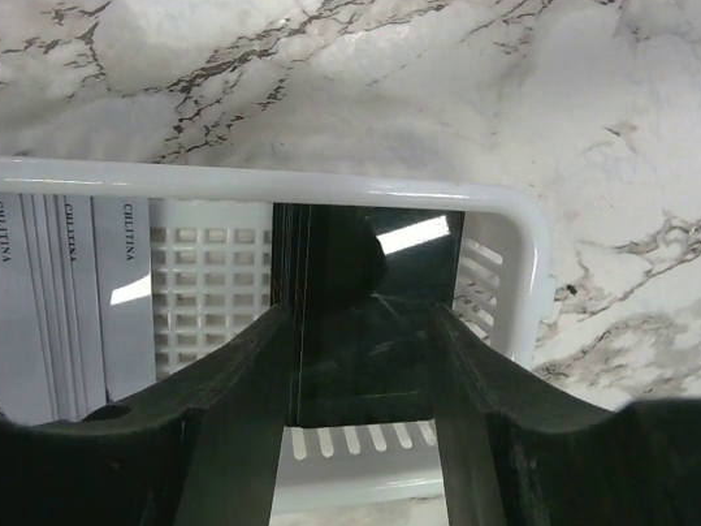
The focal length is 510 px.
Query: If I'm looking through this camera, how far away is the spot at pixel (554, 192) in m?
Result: 0.195 meters
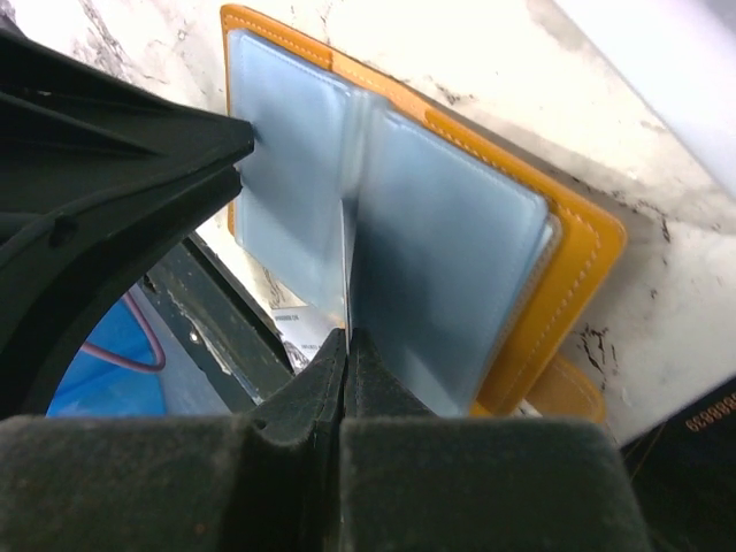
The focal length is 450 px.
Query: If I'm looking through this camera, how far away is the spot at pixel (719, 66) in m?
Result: 0.046 meters
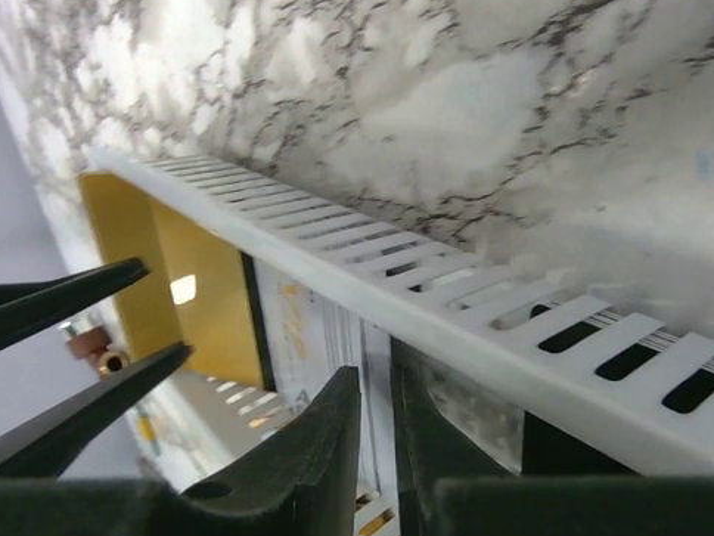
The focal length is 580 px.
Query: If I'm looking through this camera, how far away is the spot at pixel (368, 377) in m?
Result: 0.161 meters
